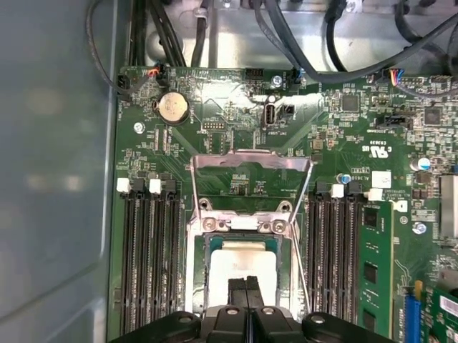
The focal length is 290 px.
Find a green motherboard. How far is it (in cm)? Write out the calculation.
Pixel: (377, 146)
Edges: (113, 203), (440, 206)
Size in the image = sqrt((440 - 113)^2 + (206 - 203)^2) = 327 px
Actual size: about 22.4 cm
Depth = focal length * actual size / size in the image = 290 * 22.4 / 327 = 19.9 cm
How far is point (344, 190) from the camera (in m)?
0.184
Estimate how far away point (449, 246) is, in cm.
19.2
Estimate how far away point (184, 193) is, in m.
0.195
